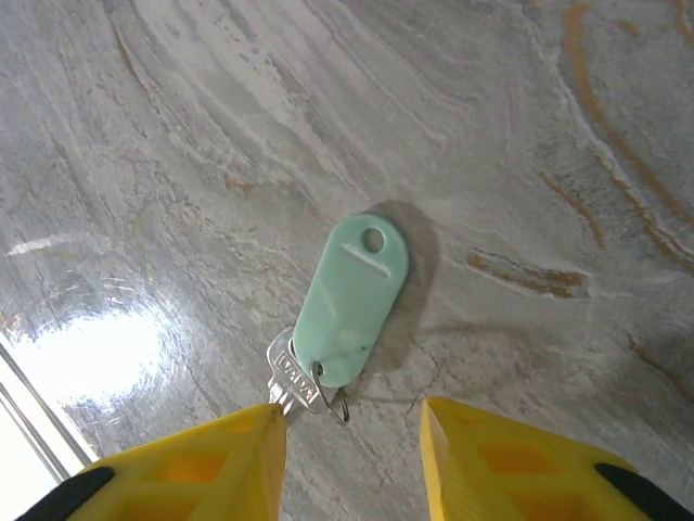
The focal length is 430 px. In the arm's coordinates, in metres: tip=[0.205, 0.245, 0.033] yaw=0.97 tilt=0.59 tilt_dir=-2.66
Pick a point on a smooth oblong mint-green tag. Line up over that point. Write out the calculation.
Smooth oblong mint-green tag: at (358, 281)
Spot straight below the gripper: (391, 385)
Gap right in the picture ≈ -0.007 m
Gap up in the picture ≈ 0.028 m
Picture right, in the arm's axes = (cos(yaw), sin(yaw)) = (cos(0.97), sin(0.97)) = (0.565, 0.825)
Picture up, in the arm's axes = (-sin(yaw), cos(yaw)) = (-0.825, 0.565)
Move = gap right × picture right + gap up × picture up = -0.007 × (0.565, 0.825) + 0.028 × (-0.825, 0.565) = (-0.027, 0.010) m
Target = tip + move = (0.205, 0.245) + (-0.027, 0.010) = (0.178, 0.255) m
Distance to move = √((-0.027)² + 0.010²) = 0.029 m
Lined up before moving (within 0.02 m)? 0.029 ≥ 0.02, so no
